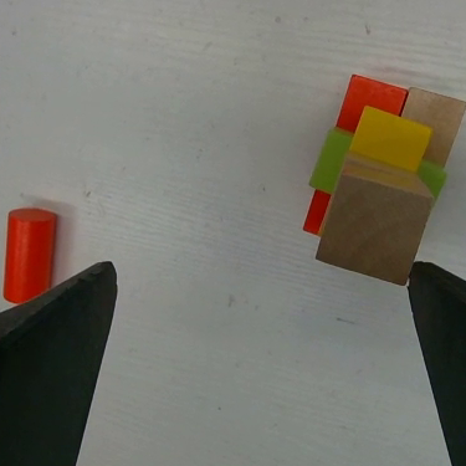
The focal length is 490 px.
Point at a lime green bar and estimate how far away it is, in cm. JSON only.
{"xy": [338, 139], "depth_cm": 19.5}
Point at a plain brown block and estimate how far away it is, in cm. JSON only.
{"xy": [379, 208], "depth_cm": 12.8}
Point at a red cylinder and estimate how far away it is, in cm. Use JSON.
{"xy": [31, 226], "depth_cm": 26.8}
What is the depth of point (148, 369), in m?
0.290
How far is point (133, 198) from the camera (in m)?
0.273
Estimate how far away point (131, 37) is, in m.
0.258
